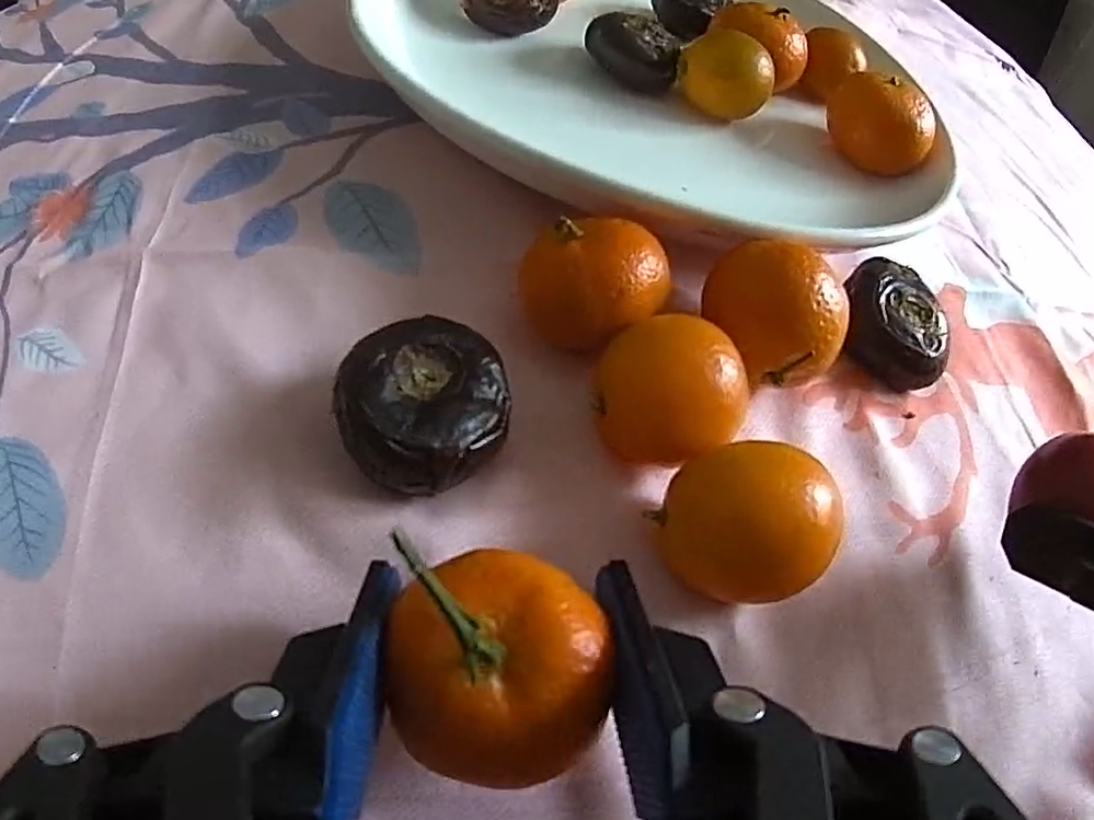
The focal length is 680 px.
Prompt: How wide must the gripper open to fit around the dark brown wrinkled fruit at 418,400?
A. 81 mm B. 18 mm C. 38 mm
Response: C.

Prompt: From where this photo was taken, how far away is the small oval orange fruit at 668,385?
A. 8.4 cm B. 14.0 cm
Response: B.

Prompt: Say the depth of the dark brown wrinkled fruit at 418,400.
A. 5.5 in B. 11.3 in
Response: A.

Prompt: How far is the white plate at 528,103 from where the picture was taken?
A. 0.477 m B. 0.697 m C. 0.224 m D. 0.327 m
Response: C.

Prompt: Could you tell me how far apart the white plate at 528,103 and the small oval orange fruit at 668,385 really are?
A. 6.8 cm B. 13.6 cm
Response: B.

